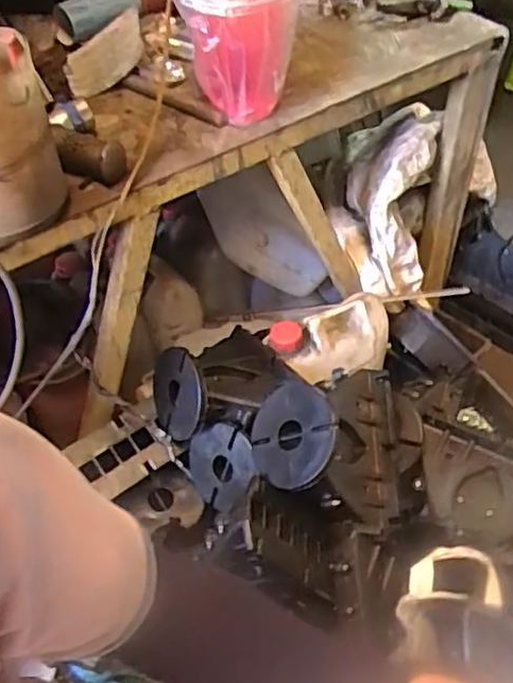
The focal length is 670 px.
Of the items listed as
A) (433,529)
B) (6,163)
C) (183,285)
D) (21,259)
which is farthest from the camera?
(183,285)

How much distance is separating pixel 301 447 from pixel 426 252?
54.0 cm

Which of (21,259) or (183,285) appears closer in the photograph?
(21,259)

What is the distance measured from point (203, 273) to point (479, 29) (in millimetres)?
509

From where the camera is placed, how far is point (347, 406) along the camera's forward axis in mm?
836

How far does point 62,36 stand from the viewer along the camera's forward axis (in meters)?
0.97

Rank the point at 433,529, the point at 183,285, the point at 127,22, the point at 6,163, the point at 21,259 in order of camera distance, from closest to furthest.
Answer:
the point at 6,163
the point at 21,259
the point at 433,529
the point at 127,22
the point at 183,285

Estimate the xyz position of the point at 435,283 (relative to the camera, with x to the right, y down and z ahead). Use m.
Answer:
(0.311, -0.099, 1.178)

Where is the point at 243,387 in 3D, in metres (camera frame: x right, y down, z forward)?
(-0.018, 0.063, 0.893)

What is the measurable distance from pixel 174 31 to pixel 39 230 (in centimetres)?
41.1

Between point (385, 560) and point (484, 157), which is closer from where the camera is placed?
point (385, 560)

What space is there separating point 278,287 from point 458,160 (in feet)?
1.08

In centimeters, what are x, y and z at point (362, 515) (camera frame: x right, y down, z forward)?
(12.2, 20.3, 76.5)

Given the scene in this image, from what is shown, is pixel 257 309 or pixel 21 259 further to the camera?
pixel 257 309

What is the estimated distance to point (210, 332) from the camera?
1.09 metres

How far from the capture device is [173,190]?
747 mm

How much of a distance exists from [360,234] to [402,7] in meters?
0.32

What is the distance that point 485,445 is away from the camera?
850mm

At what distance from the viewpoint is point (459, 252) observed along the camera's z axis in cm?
127.6

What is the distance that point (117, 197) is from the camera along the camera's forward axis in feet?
2.34

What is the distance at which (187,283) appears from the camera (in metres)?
1.05

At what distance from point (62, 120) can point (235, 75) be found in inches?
8.06

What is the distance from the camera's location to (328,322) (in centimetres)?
99.1
